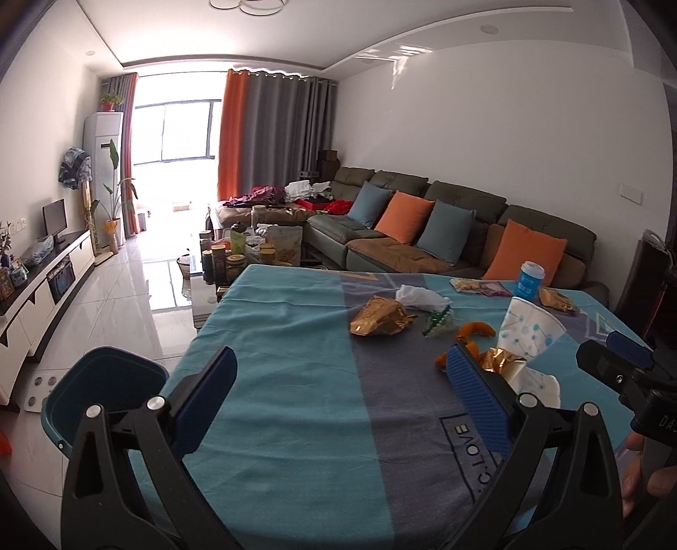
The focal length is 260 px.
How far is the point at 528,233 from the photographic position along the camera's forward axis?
120.5 cm

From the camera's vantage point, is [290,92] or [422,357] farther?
[290,92]

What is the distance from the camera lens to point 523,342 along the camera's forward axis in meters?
0.256

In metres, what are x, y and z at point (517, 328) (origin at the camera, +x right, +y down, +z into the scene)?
(0.224, 0.070, 0.270)

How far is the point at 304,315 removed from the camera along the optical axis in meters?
0.374

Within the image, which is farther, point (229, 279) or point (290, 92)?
point (290, 92)

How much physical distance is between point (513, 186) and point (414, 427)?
1.984 metres

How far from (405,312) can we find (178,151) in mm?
4382

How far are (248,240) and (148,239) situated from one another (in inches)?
94.66

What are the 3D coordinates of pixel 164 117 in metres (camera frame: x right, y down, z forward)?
(-2.759, -2.427, 2.805)

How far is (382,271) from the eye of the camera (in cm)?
161.6

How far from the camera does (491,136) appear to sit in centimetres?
163.1

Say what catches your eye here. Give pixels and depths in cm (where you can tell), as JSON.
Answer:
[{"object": "cluttered coffee table", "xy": [238, 253], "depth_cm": 119.8}, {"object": "TV cabinet", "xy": [42, 292]}, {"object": "blue bin", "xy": [101, 389]}, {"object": "peel", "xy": [477, 331], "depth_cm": 35.0}]

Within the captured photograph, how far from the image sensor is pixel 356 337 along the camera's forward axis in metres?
0.343

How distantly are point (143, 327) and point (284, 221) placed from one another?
1615 mm

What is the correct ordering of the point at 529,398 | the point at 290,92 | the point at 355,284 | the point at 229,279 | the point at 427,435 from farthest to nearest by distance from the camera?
1. the point at 290,92
2. the point at 229,279
3. the point at 355,284
4. the point at 427,435
5. the point at 529,398

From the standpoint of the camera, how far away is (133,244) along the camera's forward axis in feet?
8.197

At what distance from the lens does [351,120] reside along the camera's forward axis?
128.93 inches
